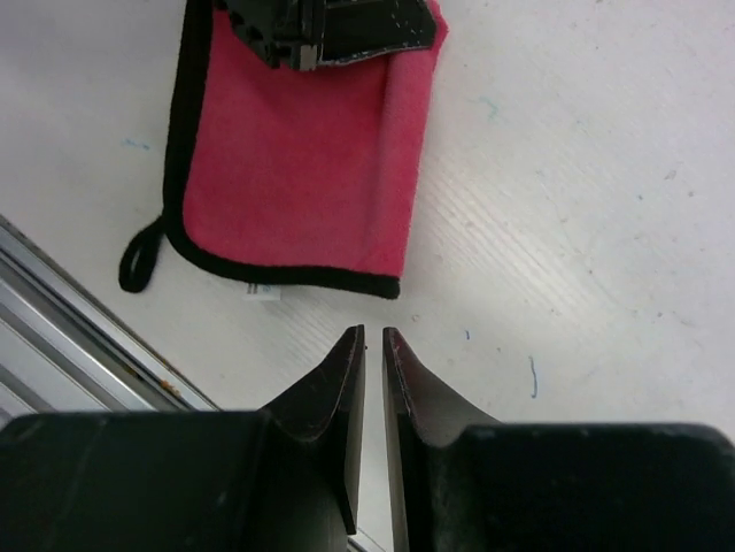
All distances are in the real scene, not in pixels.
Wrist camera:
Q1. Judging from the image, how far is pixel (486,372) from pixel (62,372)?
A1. Roughly 0.244 m.

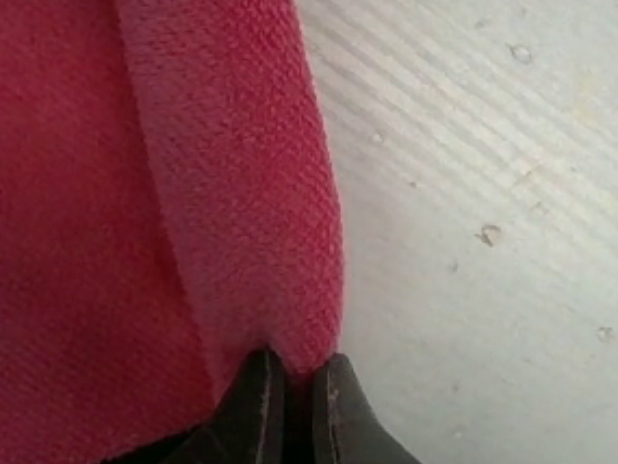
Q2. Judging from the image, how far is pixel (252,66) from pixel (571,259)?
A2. Roughly 0.077 m.

